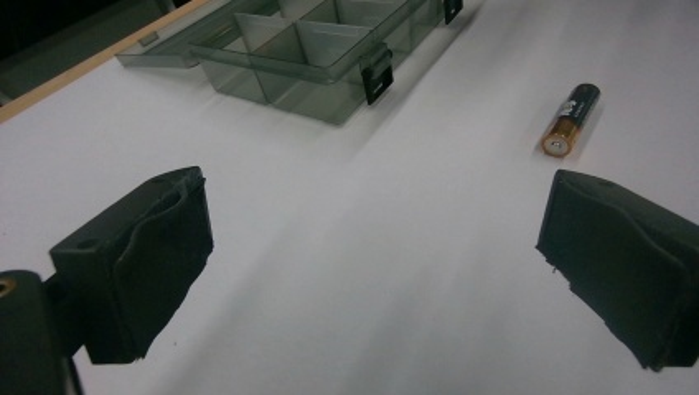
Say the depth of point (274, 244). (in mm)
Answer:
About 176 millimeters.
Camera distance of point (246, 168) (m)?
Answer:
Estimated at 0.219 meters.
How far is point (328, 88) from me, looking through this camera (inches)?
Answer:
Approximately 8.2 inches.
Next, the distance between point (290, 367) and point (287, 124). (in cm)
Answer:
Around 15.7 centimeters.
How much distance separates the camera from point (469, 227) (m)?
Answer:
Point (469, 227) sits about 0.163 meters away.
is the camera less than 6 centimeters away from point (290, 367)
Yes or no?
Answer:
No
